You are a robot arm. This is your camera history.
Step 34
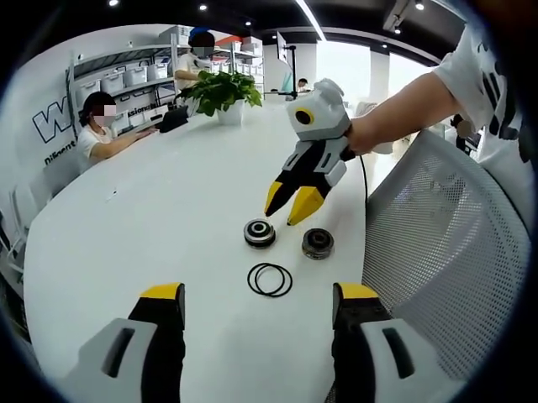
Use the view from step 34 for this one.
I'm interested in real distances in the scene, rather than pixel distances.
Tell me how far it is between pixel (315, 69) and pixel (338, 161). roughly 4960 millimeters
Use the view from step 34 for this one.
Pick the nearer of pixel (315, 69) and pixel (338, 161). pixel (338, 161)
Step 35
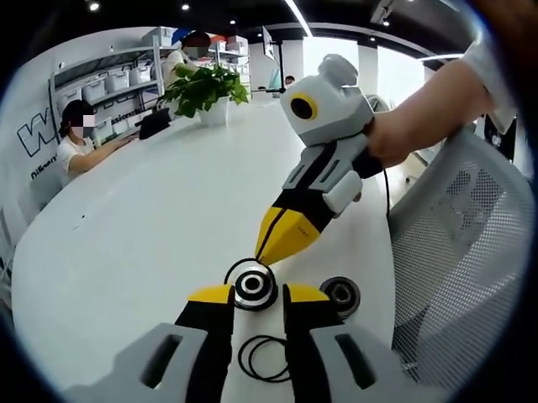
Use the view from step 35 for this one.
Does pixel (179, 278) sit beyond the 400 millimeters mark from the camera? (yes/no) no
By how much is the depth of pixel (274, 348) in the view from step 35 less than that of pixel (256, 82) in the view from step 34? 3226 millimeters
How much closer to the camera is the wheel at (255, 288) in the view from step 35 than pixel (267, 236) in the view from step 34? 86 millimeters
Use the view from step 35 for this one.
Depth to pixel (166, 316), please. roughly 134 millimeters
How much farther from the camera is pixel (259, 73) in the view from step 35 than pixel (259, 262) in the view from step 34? 3374 millimeters
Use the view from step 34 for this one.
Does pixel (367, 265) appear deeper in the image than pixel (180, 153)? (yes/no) no
